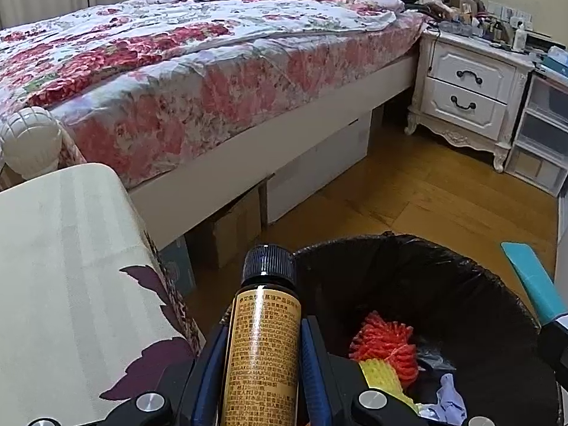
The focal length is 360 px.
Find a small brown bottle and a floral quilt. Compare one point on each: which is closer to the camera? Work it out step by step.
Small brown bottle: pixel (260, 386), depth ≈ 9.5 cm
Floral quilt: pixel (148, 81), depth ≈ 55.4 cm
Comparison: 9.5 < 55.4
Closer to the camera: small brown bottle
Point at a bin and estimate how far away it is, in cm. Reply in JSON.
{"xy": [460, 309], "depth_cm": 29.4}
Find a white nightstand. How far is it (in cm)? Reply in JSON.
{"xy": [470, 84], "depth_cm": 129.2}
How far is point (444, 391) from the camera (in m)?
0.27
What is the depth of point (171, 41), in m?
0.65
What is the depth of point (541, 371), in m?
0.21
